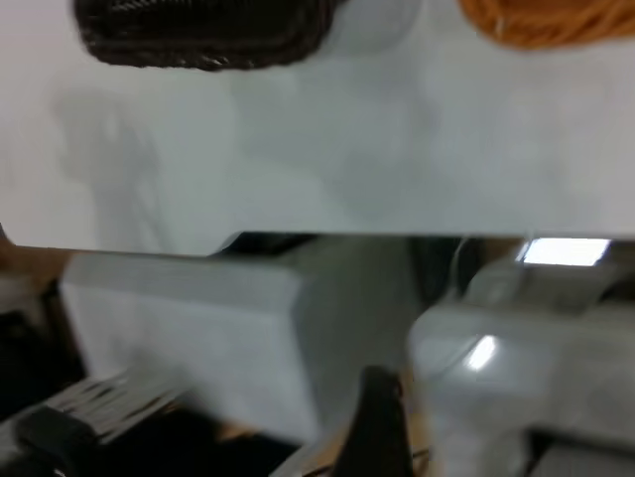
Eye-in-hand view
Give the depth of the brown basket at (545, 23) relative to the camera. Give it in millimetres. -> 261 mm
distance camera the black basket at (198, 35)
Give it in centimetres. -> 43.1 cm
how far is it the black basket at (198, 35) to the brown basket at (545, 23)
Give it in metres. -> 0.253 m
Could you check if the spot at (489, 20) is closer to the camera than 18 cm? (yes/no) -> no
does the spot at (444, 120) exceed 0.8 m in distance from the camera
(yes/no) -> no
